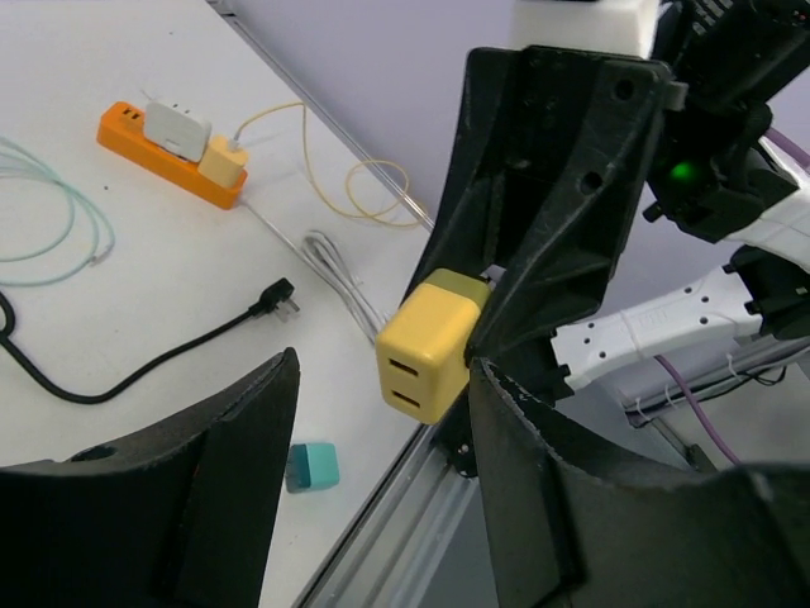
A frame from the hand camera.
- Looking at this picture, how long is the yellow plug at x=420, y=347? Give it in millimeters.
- I'd say 56 mm.
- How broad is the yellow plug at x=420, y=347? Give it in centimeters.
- Just about 3.0 cm.
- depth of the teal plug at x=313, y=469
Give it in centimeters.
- Roughly 46.0 cm.
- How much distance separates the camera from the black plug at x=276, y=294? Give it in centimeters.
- Roughly 53.1 cm.
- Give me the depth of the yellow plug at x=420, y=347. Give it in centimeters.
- It's 16.5 cm away.
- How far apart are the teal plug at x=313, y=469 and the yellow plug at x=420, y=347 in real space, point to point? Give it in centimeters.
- It comes to 33.7 cm.
